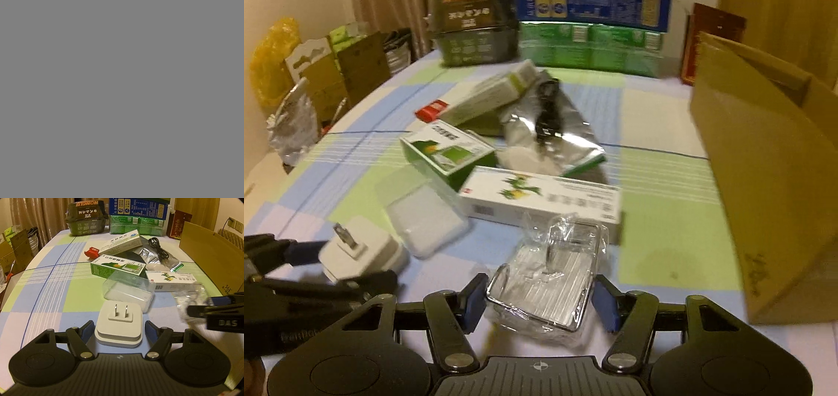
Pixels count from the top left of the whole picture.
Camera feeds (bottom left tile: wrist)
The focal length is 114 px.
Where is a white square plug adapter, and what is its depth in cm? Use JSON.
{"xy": [119, 327], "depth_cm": 13.3}
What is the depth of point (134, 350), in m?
0.140
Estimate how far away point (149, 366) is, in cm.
5.1
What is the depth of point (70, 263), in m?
0.297
